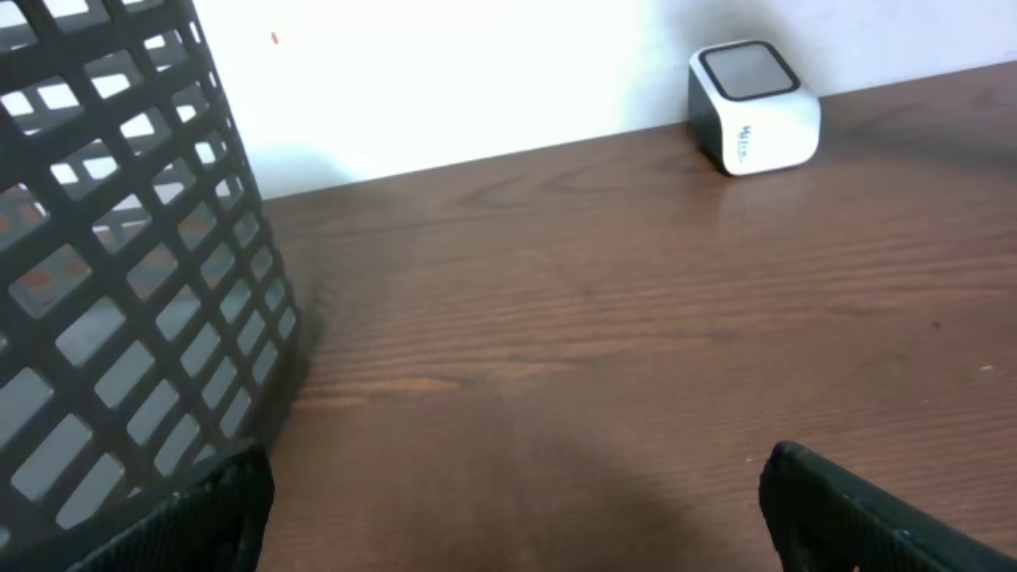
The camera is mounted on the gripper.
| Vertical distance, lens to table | 239 millimeters |
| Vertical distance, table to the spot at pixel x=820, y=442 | 0 millimeters |
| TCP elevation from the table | 156 millimeters |
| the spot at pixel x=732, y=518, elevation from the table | 0 millimeters |
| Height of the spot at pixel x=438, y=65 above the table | 109 millimeters |
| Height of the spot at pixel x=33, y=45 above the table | 225 millimeters |
